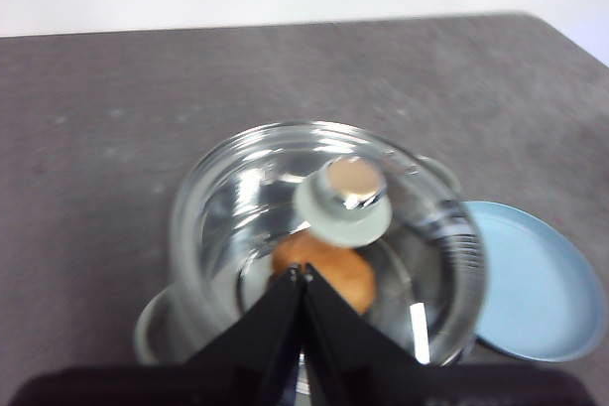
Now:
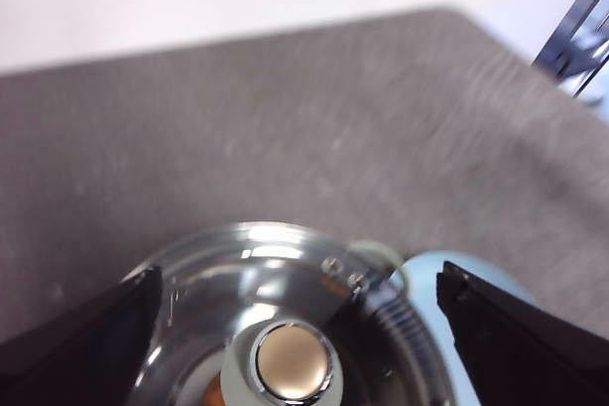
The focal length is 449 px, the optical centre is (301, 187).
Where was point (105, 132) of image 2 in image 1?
[206, 80]
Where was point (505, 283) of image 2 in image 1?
[554, 237]
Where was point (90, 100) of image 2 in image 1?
[196, 56]
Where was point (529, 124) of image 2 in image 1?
[597, 116]
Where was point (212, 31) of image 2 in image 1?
[301, 14]
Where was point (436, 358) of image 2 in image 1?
[472, 238]
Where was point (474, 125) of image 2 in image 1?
[540, 111]
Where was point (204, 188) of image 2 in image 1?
hidden
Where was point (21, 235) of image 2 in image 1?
[136, 143]
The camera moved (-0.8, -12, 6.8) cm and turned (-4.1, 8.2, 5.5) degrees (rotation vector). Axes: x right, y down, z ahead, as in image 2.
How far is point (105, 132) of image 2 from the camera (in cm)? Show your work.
Same point in image 1: (206, 80)
Lens distortion: small
Corrected for the turn = (206, 80) rotated by (4.1, -8.2, -5.5) degrees = (121, 53)
Disparity in y = 53 - 132 = -79 px
Pixels from centre = 53 - 187 = -134 px
Depth = (focal length * move down - pixels from centre * move ahead) / disparity = (449 * (-12) - (-134) * 6.8) / (-79) = (-5388 - (-911.2)) / (-79) = -4476.8 / (-79) = 56.7 cm
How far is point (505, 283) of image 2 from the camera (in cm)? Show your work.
Same point in image 1: (554, 237)
Lens distortion: small
Corrected for the turn = (554, 237) rotated by (4.1, -8.2, -5.5) degrees = (476, 183)
Disparity in y = 183 - 283 = -100 px
Pixels from centre = 183 - 187 = -4 px
Depth = (focal length * move down - pixels from centre * move ahead) / disparity = (449 * (-12) - (-4) * 6.8) / (-100) = (-5388 - (-27.2)) / (-100) = -5360.8 / (-100) = 53.6 cm
